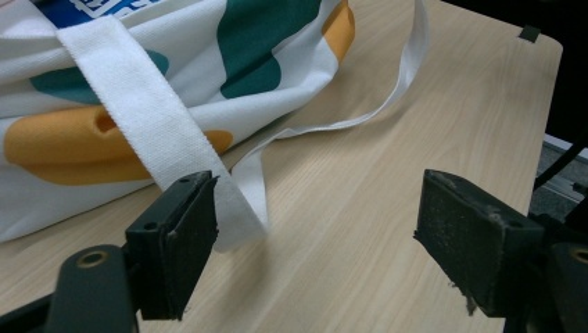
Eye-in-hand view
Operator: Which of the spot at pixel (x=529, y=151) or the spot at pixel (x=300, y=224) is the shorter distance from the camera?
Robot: the spot at pixel (x=300, y=224)
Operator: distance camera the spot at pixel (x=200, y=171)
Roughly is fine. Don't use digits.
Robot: eleven centimetres
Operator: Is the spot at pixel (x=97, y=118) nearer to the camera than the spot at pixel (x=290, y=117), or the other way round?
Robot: the spot at pixel (x=97, y=118)
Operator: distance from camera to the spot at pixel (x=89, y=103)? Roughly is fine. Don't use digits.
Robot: fourteen centimetres
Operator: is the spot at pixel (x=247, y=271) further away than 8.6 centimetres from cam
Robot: yes
